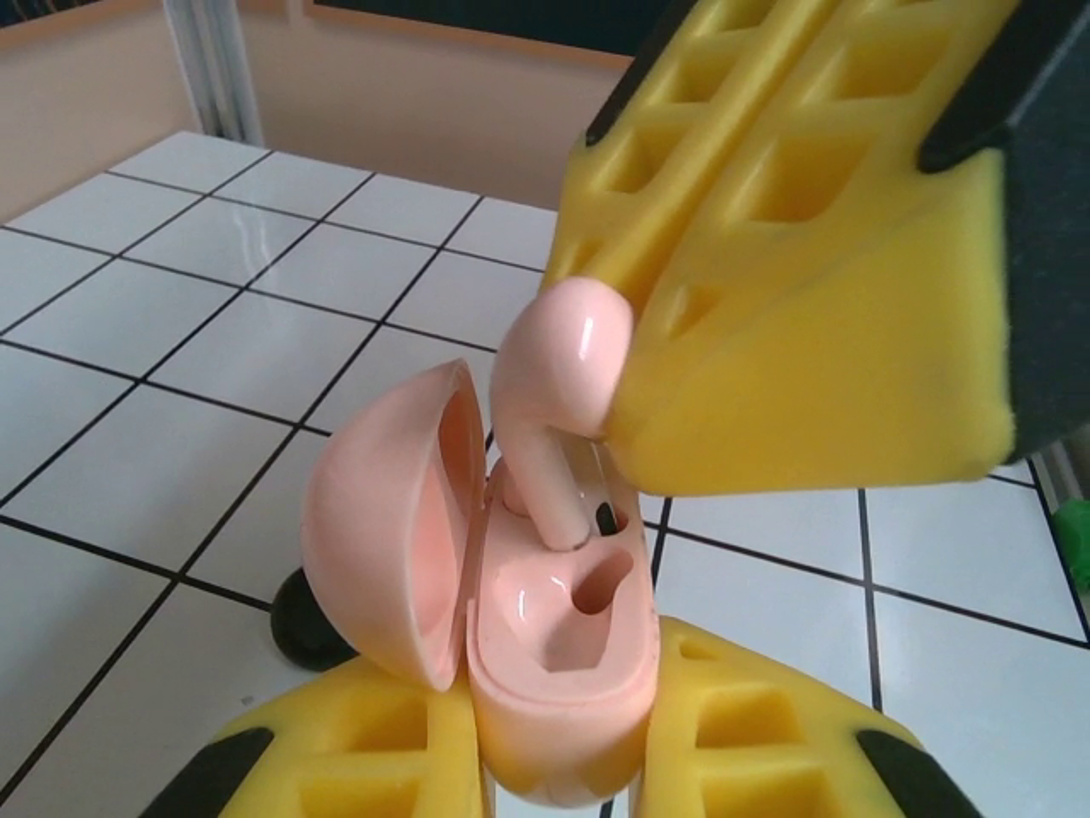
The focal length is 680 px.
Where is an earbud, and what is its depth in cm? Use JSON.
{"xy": [554, 401], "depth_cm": 6.4}
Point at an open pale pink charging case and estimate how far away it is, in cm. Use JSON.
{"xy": [554, 667], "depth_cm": 7.1}
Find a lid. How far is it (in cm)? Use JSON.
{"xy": [394, 530], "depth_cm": 6.2}
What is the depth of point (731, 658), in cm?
7.5
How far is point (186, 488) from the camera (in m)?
0.33
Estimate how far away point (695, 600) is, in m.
0.31
